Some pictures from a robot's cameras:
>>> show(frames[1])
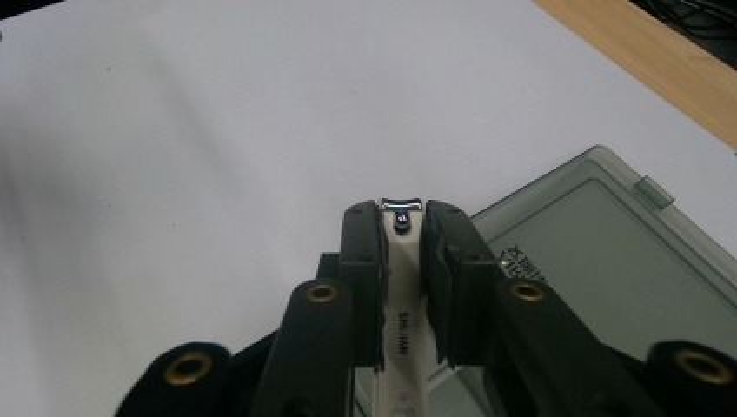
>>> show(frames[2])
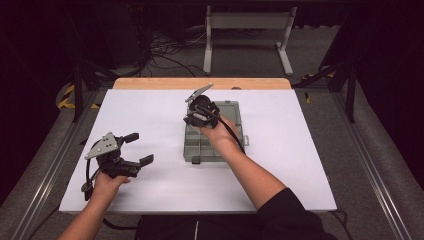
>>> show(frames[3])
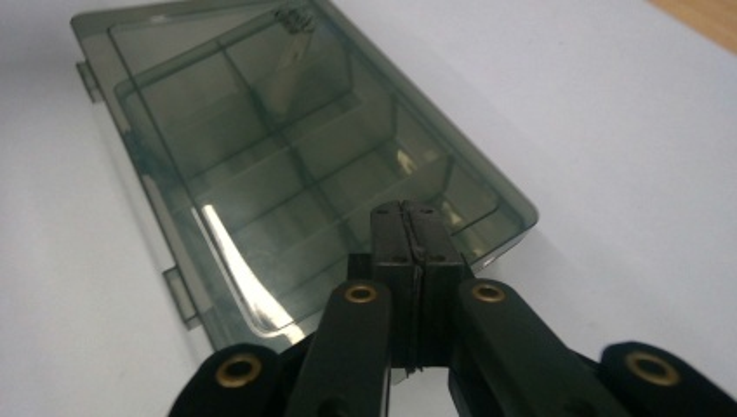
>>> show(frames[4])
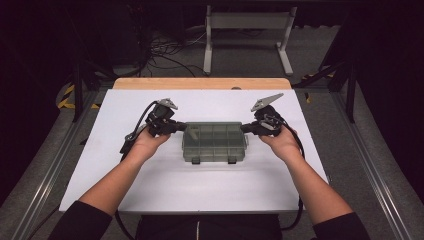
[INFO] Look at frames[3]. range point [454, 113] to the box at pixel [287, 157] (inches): 4.5
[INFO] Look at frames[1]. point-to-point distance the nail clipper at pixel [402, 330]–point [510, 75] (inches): 9.7
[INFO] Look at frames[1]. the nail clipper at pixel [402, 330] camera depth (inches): 3.4
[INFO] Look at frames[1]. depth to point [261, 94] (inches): 10.6
